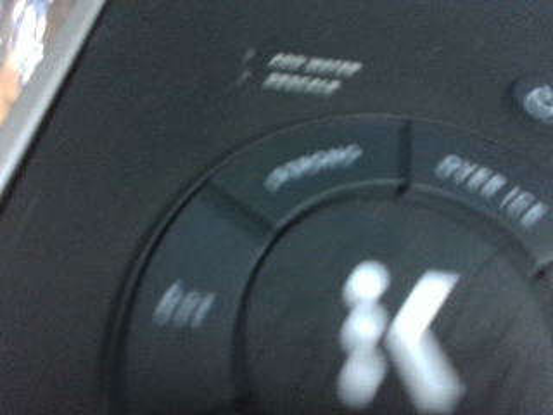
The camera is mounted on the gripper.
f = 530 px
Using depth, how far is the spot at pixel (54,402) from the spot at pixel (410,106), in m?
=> I get 0.068 meters.
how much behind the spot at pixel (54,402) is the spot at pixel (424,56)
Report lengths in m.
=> That's about 0.034 meters.
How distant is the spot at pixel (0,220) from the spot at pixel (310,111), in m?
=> About 0.049 meters apart.
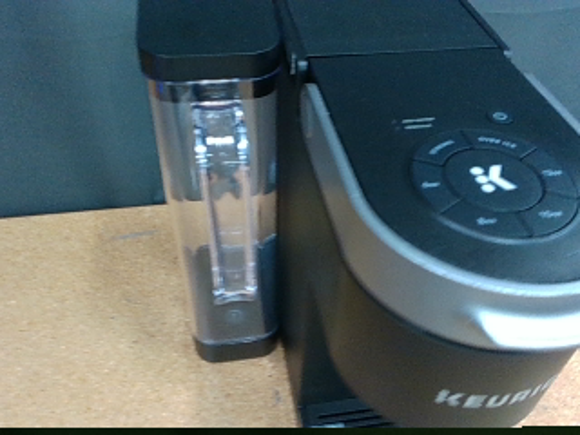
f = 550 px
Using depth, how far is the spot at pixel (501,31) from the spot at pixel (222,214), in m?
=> I get 0.446 meters.
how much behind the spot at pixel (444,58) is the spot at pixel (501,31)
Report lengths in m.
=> That's about 0.316 meters.
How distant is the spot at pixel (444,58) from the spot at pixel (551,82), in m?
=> About 0.443 meters apart.
